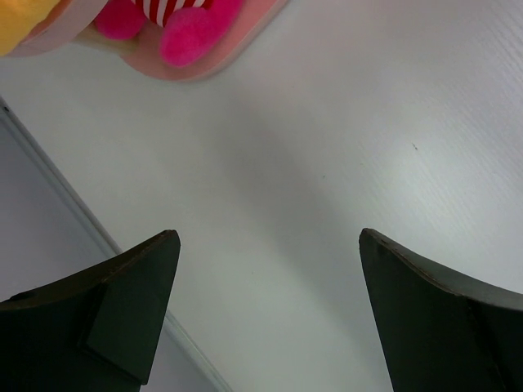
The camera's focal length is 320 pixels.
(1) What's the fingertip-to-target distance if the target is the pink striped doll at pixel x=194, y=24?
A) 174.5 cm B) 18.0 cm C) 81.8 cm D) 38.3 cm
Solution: B
